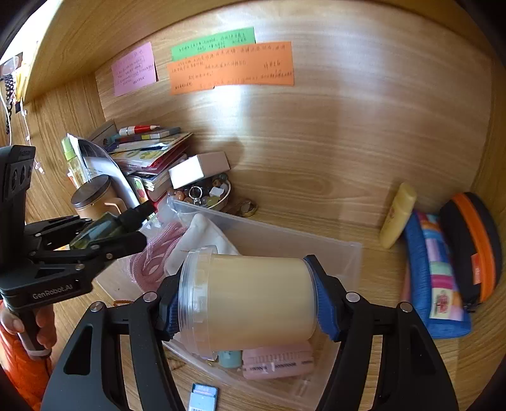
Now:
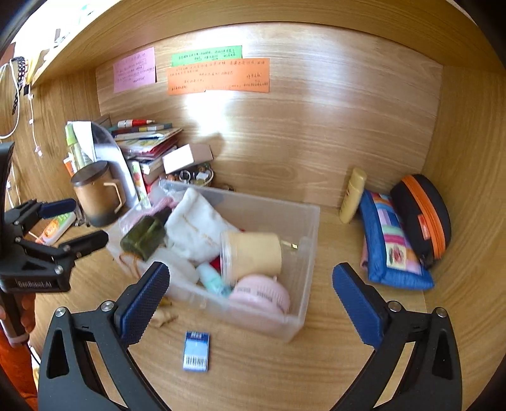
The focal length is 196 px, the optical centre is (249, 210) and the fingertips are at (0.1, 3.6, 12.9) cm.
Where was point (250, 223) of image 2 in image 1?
[274, 255]
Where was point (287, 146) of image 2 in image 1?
[320, 154]
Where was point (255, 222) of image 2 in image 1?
[280, 255]
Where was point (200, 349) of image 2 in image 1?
[207, 403]
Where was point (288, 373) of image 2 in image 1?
out of view
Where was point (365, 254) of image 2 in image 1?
[407, 294]
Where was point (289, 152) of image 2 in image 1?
[322, 161]
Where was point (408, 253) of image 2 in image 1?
[454, 297]
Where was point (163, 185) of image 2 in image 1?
[171, 204]
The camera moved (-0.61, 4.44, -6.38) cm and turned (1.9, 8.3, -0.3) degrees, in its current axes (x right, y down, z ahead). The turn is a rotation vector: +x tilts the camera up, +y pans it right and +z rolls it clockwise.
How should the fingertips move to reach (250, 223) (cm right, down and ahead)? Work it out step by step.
In image 1: (274, 255)
Lens distortion: small
Without the rotation = (274, 255) rotated by (-1.9, -8.3, 0.3) degrees = (245, 262)
Shift in y = 262 - 223 = 39 px
Pixels from centre = 262 - 210 = 52 px
Depth = (focal length × move down - pixels from centre × move ahead) / shift = (196 × 4.44 - 52 × (-6.38)) / 39 = (870.24 - (-331.76)) / 39 = 1202 / 39 = 30.8 cm
Right of the camera = (x - centre x) × depth / focal length = (250 - 249) × 30.8 / 196 = 0.2 cm
Down from the camera = (y - centre y) × depth / focal length = (223 - 210) × 30.8 / 196 = 2.0 cm
From the fingertips = (right, down, depth) - fingertips = (0.2, 2.0, 30.8) - (0.1, 3.6, 12.9) = (0.1, -1.6, 17.9) cm
Would the fingertips close on that exact spot? no
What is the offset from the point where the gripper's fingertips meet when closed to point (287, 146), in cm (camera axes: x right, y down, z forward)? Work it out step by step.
In image 1: (320, 154)
Lens distortion: small
Without the rotation = (320, 154) rotated by (-1.9, -8.3, 0.3) degrees = (289, 163)
Shift in y = 163 - 146 = 17 px
Pixels from centre = 163 - 210 = -47 px
Depth = (focal length × move down - pixels from centre × move ahead) / shift = (196 × 4.44 - (-47) × (-6.38)) / 17 = (870.24 - 299.86) / 17 = 570.38 / 17 = 33.6 cm
Right of the camera ≈ 6.9 cm
Down from the camera ≈ -11.4 cm
From the fingertips = (right, down, depth) - fingertips = (6.9, -11.4, 33.6) - (0.1, 3.6, 12.9) = (6.8, -15.0, 20.7) cm
Would the fingertips close on that exact spot? no
